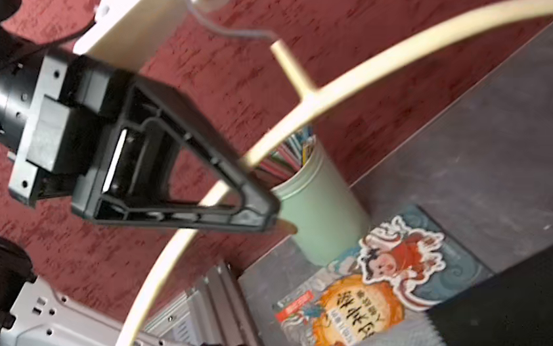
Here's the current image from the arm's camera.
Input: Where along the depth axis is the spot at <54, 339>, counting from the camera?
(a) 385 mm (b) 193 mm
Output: (a) 385 mm
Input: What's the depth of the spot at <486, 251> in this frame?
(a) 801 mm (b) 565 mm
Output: (b) 565 mm
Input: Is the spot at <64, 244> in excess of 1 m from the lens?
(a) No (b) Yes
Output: (a) No
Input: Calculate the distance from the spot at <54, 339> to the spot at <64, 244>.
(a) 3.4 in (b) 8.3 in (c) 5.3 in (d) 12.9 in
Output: (d) 12.9 in
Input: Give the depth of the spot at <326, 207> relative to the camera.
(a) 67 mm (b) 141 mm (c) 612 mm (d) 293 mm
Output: (c) 612 mm
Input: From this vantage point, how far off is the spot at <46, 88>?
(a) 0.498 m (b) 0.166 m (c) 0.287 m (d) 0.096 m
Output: (b) 0.166 m
